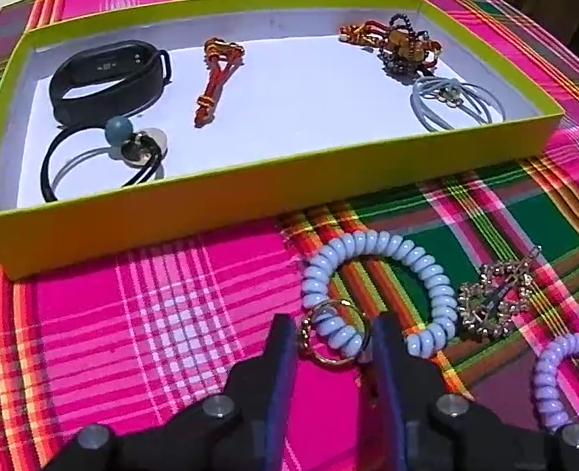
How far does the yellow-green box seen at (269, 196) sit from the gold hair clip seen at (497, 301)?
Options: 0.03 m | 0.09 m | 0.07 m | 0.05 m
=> 0.09 m
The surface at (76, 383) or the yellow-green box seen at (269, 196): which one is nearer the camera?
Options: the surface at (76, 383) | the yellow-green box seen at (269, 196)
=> the surface at (76, 383)
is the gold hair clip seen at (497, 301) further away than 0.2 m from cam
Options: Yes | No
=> No
